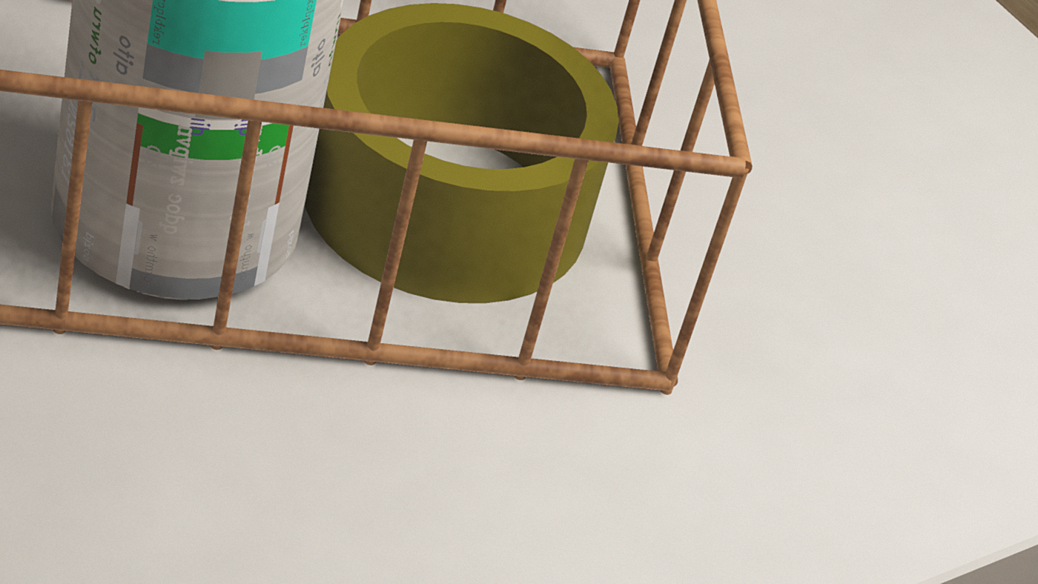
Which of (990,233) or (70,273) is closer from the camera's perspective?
(70,273)

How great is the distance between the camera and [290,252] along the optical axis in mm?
780

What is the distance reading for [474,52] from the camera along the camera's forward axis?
0.831m

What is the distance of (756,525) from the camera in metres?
0.744

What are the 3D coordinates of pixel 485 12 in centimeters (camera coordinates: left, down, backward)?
(1.1, -9.4, -83.0)

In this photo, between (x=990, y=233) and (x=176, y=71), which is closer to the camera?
(x=176, y=71)

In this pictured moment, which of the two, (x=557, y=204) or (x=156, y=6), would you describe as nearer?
(x=156, y=6)

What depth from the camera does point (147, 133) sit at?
2.349 ft

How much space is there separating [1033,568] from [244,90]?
0.292 metres

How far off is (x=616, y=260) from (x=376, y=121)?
0.151 m

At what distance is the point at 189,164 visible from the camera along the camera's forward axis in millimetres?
722

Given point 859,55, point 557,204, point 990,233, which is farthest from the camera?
point 859,55

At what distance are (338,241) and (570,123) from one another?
8.9cm

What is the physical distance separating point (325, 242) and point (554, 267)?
9.6cm

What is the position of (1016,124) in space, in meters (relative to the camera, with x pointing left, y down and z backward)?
(-0.189, -0.064, -0.931)

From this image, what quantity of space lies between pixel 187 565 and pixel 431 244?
0.143 meters

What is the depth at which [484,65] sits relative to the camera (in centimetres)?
83.4

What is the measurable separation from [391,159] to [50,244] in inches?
4.39

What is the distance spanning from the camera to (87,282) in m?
0.763

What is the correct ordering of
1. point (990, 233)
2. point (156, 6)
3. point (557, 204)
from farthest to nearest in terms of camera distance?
1. point (990, 233)
2. point (557, 204)
3. point (156, 6)

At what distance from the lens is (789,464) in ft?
2.518

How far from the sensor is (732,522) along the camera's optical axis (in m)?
0.743

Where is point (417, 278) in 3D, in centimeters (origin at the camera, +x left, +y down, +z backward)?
(3.3, -0.4, -78.5)
